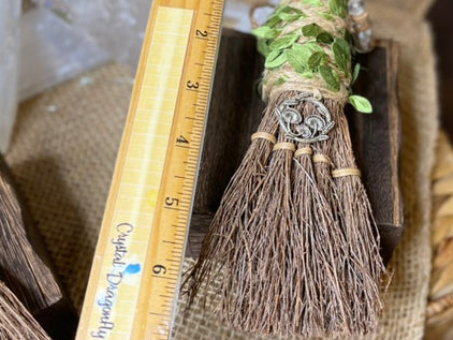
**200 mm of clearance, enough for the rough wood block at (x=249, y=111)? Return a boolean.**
true

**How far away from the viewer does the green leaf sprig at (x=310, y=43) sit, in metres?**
0.44 m

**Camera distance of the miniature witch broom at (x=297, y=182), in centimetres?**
43 cm

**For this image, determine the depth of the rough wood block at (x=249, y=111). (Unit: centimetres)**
48 cm

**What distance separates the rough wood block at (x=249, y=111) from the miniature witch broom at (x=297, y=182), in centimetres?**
6 cm

